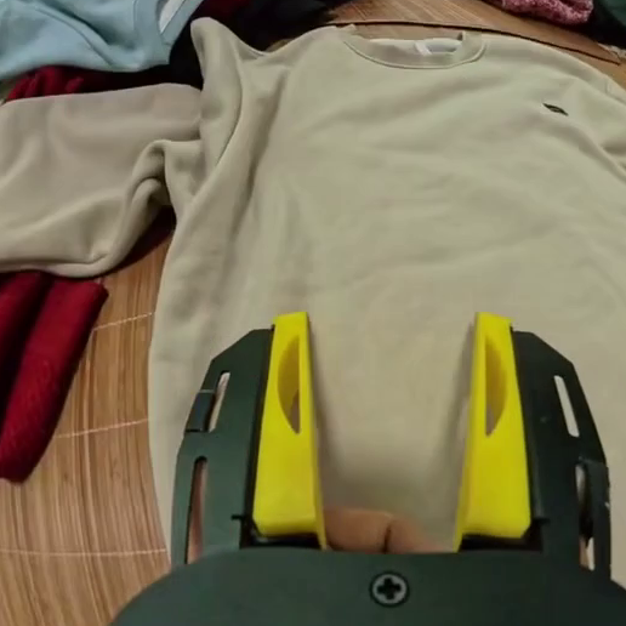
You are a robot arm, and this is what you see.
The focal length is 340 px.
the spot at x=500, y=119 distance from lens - 0.318 m
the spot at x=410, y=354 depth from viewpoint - 0.198 m
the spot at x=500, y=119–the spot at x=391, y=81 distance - 0.147 m
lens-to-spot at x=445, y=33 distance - 0.487 m
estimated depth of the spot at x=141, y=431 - 0.212 m
